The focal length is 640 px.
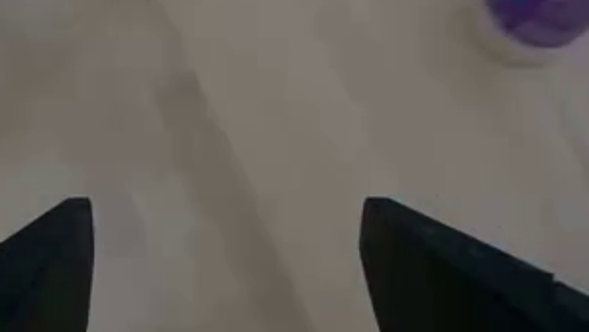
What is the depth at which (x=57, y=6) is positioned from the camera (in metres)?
0.45

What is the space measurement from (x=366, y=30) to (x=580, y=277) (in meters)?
0.14

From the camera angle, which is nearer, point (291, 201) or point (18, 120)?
point (291, 201)

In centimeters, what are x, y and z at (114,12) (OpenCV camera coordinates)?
(-13.3, -11.4, 45.1)

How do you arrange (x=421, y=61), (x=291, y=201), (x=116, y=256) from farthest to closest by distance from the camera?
(x=116, y=256) → (x=421, y=61) → (x=291, y=201)

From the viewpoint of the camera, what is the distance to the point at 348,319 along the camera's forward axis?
27.9 cm

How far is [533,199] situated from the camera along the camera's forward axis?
0.991 ft

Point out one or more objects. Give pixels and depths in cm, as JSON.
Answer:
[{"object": "shelf", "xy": [321, 50], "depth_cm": 30.5}]

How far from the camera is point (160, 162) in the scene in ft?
1.41

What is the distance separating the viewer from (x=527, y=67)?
31.6 centimetres

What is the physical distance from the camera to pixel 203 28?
30.0 centimetres

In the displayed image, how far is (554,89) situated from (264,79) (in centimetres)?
13.2

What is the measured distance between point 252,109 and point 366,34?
0.07m

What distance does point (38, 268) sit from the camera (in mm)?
73

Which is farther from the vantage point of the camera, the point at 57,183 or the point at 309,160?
the point at 57,183

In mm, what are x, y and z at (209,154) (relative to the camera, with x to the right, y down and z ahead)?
(-60, -8, 437)

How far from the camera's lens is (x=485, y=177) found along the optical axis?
302mm

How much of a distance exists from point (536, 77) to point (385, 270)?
0.791ft
